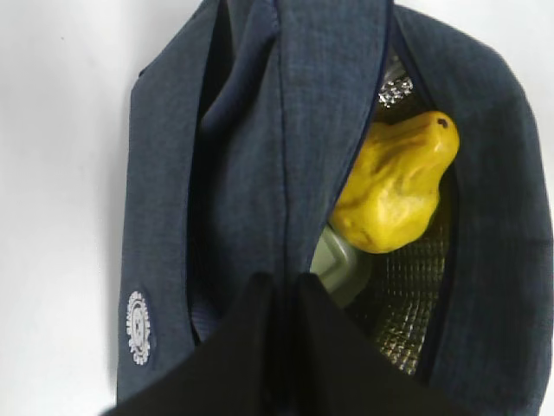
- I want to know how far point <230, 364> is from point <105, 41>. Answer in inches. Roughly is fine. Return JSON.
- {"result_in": 12}
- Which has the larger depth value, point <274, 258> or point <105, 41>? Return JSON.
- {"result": "point <105, 41>"}
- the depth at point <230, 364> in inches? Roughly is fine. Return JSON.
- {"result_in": 3}
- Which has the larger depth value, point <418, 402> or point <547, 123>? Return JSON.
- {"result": "point <547, 123>"}
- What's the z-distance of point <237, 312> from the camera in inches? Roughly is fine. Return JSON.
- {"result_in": 4}
